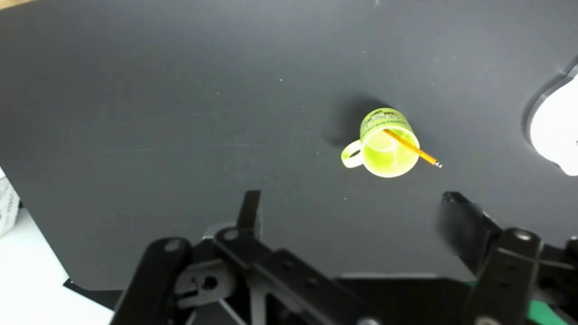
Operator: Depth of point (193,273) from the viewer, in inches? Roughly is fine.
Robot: 4in
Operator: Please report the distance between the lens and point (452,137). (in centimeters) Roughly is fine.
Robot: 58cm
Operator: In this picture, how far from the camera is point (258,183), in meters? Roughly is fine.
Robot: 0.68m
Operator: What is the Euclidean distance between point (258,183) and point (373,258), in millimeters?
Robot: 304mm
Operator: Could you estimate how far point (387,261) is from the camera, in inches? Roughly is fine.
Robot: 29in
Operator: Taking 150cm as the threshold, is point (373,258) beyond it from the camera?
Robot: no
